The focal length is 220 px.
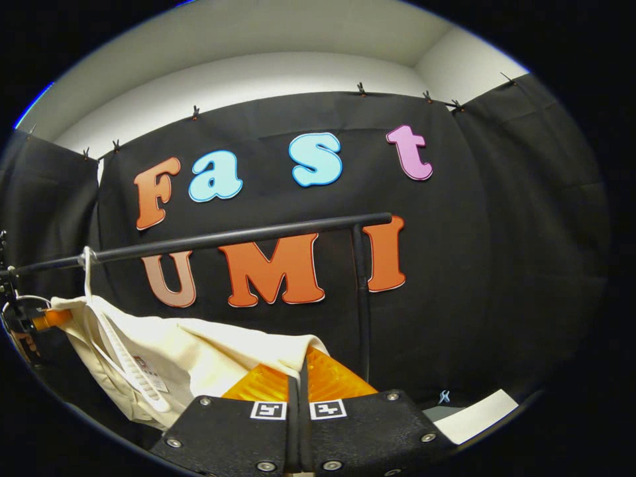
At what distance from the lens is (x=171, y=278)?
31.86 inches

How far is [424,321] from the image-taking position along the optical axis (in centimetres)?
84.6

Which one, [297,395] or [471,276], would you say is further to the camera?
[471,276]

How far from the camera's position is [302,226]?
0.292 metres

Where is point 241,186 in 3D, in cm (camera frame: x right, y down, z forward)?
(-31.1, -24.7, 81.1)

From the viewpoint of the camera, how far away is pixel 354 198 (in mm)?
837

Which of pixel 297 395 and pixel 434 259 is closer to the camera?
pixel 297 395

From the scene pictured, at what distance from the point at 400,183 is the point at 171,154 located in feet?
3.579

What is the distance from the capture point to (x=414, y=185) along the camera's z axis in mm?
855

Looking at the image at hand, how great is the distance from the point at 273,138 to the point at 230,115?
0.927 feet

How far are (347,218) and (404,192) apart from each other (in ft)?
2.165

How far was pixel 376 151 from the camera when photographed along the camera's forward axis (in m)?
0.847

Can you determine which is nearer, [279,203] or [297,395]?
[297,395]

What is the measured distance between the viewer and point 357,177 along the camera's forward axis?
0.841m

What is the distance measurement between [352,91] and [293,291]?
1.136 m

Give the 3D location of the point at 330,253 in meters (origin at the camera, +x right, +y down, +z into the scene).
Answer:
(0.050, 0.064, 0.808)

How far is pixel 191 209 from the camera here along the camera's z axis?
31.31 inches

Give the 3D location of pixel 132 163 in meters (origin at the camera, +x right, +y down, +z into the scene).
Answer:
(-1.011, -0.491, 0.765)

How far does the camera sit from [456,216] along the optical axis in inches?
34.06

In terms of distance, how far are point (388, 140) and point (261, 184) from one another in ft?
2.046

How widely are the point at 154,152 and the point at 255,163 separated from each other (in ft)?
1.992
